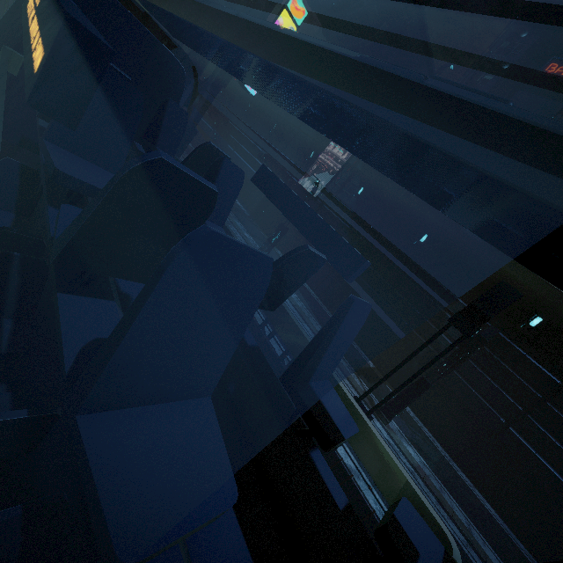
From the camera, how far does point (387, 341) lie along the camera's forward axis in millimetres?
16688

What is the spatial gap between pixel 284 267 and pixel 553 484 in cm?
1690

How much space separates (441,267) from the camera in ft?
52.1

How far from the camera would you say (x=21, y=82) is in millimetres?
3986

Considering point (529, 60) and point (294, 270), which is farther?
point (529, 60)

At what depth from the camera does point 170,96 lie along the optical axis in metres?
5.00

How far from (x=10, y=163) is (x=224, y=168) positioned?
291 cm

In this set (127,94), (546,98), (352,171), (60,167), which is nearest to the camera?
(60,167)

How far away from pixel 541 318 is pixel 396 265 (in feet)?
23.1

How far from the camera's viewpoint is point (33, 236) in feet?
9.43

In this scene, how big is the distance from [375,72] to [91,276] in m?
1.78

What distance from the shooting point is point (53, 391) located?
2887 millimetres

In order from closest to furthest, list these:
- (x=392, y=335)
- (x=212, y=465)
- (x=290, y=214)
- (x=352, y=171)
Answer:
(x=212, y=465) < (x=290, y=214) < (x=392, y=335) < (x=352, y=171)

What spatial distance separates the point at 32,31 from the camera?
105 cm

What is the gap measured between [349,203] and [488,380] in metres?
13.3

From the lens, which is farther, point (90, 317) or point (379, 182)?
point (379, 182)

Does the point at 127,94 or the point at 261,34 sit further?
the point at 127,94

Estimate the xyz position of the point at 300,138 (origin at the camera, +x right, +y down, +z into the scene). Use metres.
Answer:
(1.63, -12.34, 24.30)

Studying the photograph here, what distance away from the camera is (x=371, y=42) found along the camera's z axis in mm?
11047

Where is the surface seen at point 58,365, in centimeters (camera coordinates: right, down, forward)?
(-247, 93, 312)

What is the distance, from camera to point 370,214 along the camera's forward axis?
19047 mm

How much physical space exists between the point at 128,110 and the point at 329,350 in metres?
2.41

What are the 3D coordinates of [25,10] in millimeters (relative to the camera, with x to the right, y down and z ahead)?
(-1411, -1493, 1549)
